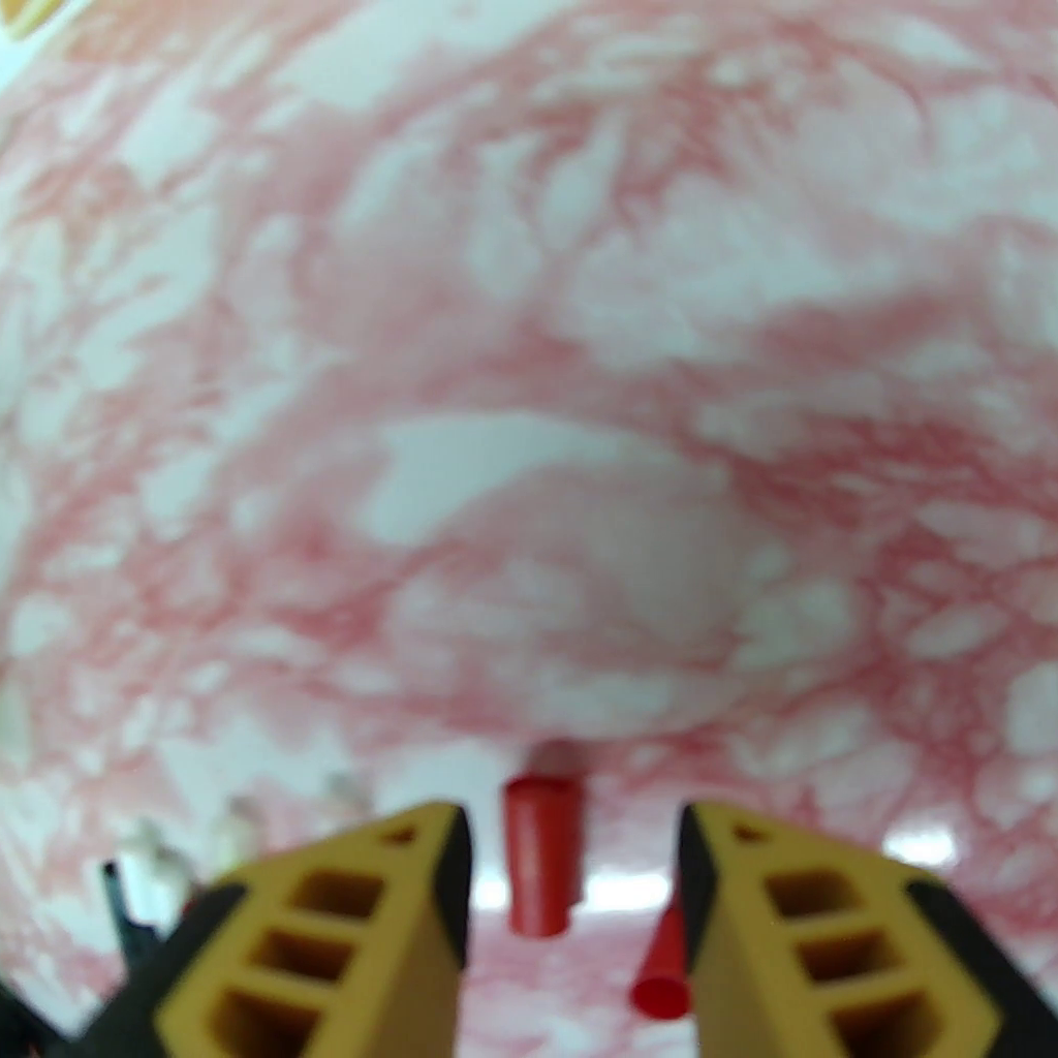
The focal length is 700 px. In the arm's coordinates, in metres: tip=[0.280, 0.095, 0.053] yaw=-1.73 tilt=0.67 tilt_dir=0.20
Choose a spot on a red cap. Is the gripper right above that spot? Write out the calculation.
Red cap: at (540, 806)
Going straight down, the gripper lands at: (655, 757)
Offset right in the image ≈ -0.023 m
Offset up in the image ≈ -0.009 m
Image right, in the arm's axes = (cos(yaw), sin(yaw)) = (cos(-1.73), sin(-1.73)) = (-0.159, -0.987)
Image up, in the arm's axes = (-sin(yaw), cos(yaw)) = (0.987, -0.159)
Move = offset right × image right + offset up × image up = -0.023 × (-0.159, -0.987) + (-0.009) × (0.987, -0.159) = (-0.005, 0.024) m
New position = tip + move = (0.280, 0.095) + (-0.005, 0.024) = (0.275, 0.119) m
Length of the move = √((-0.005)² + 0.024²) = 0.025 m
Lined up (within 0.02 m)? 0.025 ≥ 0.02, so no
